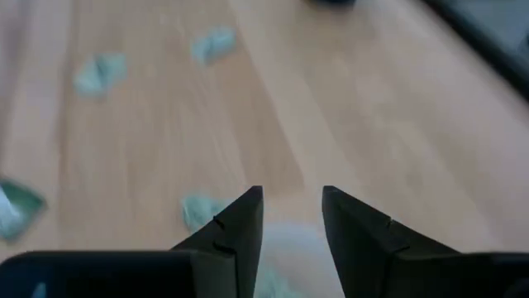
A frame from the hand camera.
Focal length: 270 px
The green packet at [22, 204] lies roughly 20.7 cm from the fingertips.
